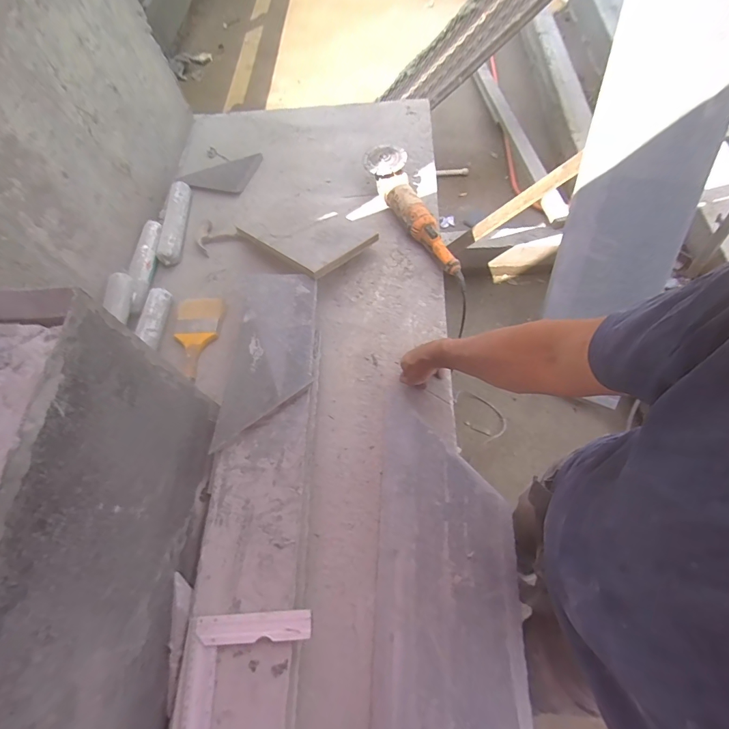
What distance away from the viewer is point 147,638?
1.717 feet

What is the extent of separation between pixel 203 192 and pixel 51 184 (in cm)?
39.4

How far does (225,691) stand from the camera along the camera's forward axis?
0.517 m

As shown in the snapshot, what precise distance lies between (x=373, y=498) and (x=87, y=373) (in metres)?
0.473

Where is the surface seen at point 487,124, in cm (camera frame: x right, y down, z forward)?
(74.9, -145.8, 239.7)

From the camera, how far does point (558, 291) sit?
147.2cm

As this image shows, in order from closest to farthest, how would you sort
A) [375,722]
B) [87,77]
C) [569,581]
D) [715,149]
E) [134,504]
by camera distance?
[569,581], [134,504], [375,722], [87,77], [715,149]

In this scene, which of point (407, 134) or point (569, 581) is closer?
point (569, 581)

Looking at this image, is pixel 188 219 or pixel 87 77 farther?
pixel 188 219

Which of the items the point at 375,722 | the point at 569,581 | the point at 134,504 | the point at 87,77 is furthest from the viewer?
the point at 87,77

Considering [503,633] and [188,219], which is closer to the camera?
[503,633]

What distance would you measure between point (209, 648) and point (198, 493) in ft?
0.740

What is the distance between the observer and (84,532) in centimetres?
42.3

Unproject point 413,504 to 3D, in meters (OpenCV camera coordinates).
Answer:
(0.083, 0.237, 0.667)

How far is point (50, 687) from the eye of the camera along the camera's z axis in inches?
14.94

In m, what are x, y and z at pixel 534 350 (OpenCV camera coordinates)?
(0.193, -0.016, 0.446)

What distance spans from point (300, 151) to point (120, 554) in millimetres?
1111

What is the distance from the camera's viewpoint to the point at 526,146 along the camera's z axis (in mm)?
2179

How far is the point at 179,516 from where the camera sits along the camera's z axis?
23.93 inches

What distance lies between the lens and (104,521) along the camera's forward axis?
1.481 ft

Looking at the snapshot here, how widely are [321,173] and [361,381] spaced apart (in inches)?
26.29

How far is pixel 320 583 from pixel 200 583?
184mm

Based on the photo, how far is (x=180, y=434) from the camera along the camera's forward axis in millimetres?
615
